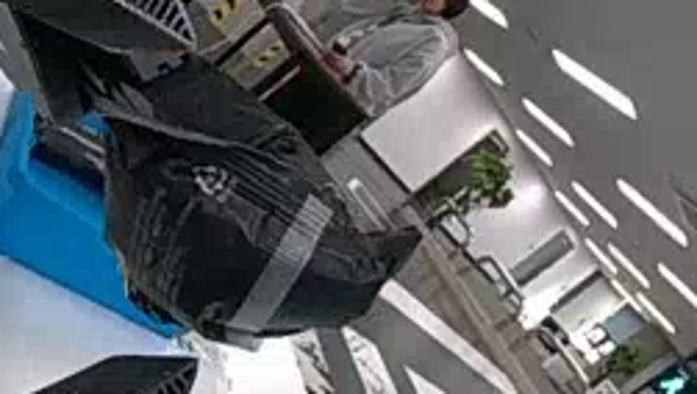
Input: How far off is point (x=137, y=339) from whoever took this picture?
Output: 53.3 cm from the camera.
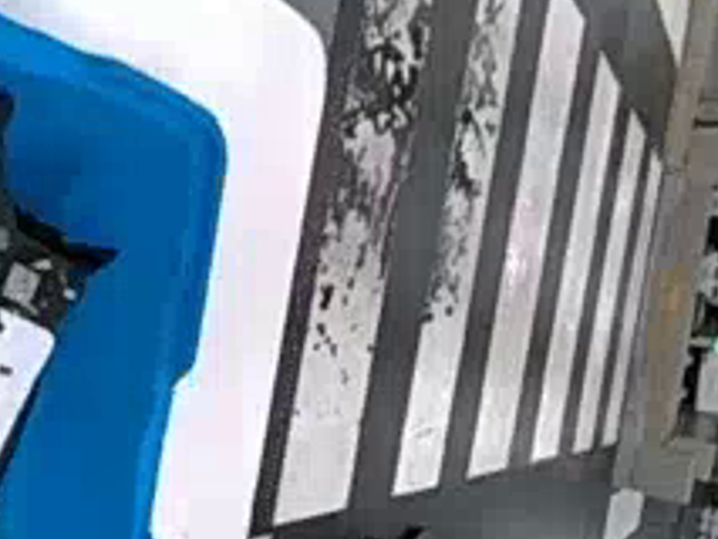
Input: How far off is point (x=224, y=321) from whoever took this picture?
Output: 46.1 cm from the camera.
